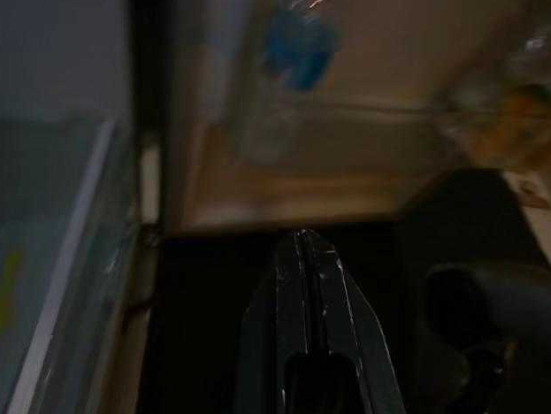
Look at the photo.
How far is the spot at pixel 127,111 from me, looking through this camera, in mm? 375 mm
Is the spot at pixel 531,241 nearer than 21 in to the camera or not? no
